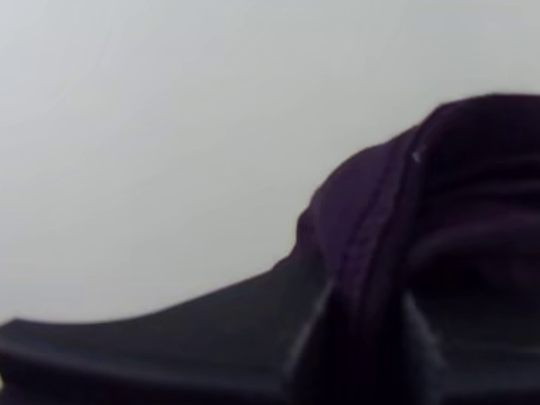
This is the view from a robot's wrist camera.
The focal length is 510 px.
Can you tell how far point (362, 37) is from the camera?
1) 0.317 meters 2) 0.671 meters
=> 1) 0.317 meters
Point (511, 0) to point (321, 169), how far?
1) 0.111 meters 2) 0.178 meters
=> 2) 0.178 meters
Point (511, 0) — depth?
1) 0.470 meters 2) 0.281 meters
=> 2) 0.281 meters
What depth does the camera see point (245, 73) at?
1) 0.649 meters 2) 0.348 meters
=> 2) 0.348 meters
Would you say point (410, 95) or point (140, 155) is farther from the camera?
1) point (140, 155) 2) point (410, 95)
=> 1) point (140, 155)
